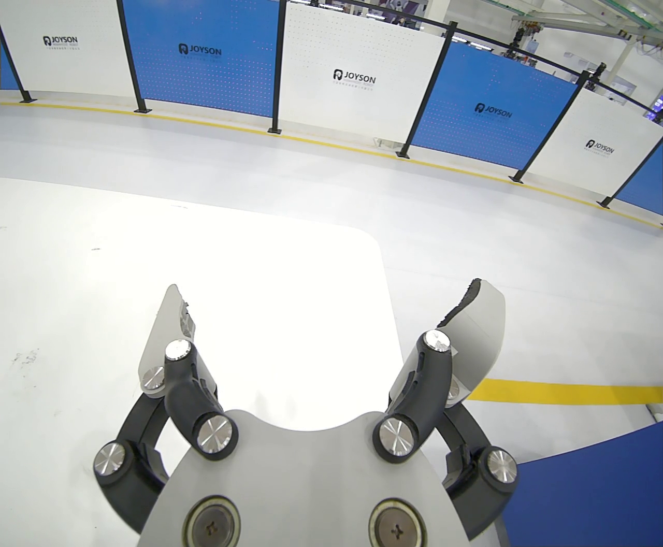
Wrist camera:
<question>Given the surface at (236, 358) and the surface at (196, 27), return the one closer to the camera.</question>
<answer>the surface at (236, 358)</answer>
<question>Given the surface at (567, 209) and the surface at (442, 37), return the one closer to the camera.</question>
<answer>the surface at (442, 37)</answer>
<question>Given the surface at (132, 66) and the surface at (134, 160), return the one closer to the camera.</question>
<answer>the surface at (134, 160)</answer>
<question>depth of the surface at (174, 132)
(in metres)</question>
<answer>2.16 meters</answer>
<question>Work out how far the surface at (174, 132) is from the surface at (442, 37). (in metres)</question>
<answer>2.40 meters</answer>
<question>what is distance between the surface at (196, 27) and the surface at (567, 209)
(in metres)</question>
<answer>4.00 meters</answer>
